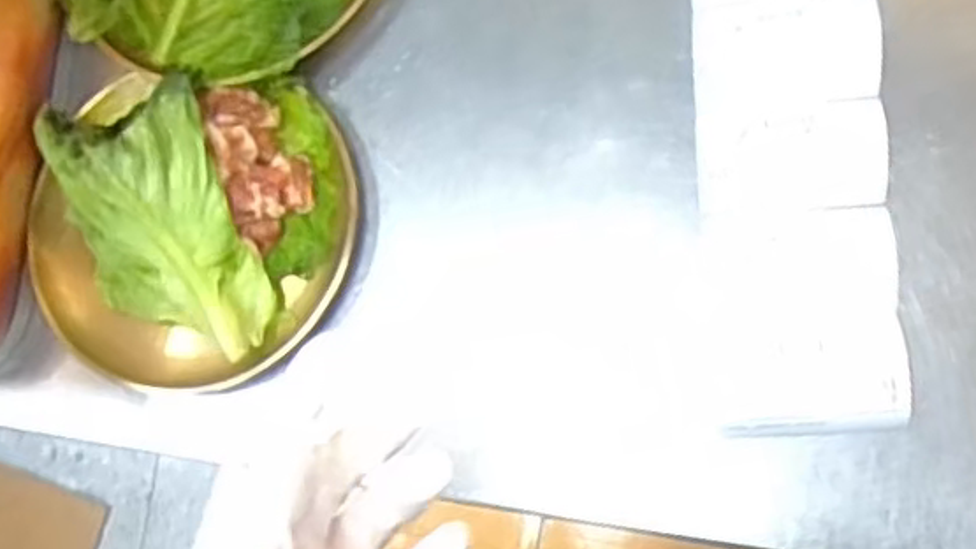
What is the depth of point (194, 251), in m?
0.46
